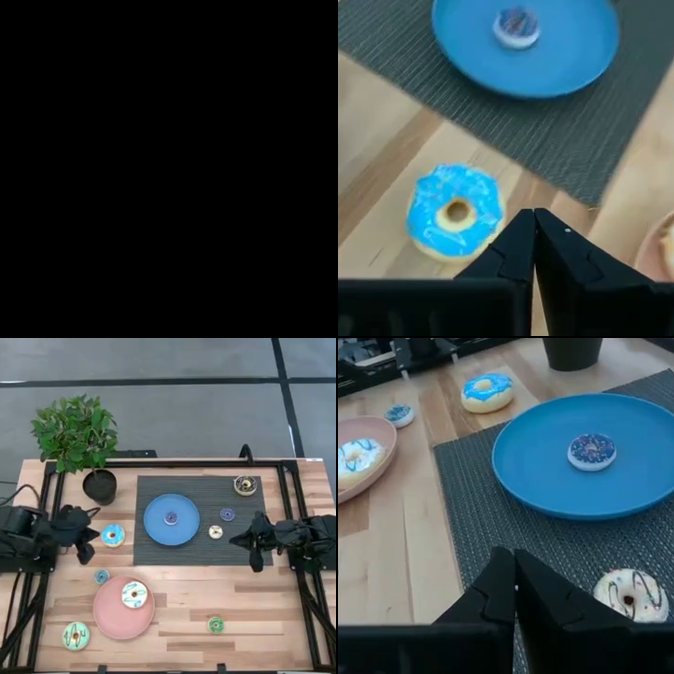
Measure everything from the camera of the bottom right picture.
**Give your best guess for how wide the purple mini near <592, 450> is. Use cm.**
4.9

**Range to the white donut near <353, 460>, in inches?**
14.7

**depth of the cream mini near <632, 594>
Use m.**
0.219

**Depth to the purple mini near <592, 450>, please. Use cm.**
32.3

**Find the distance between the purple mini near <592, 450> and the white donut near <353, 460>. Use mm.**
281

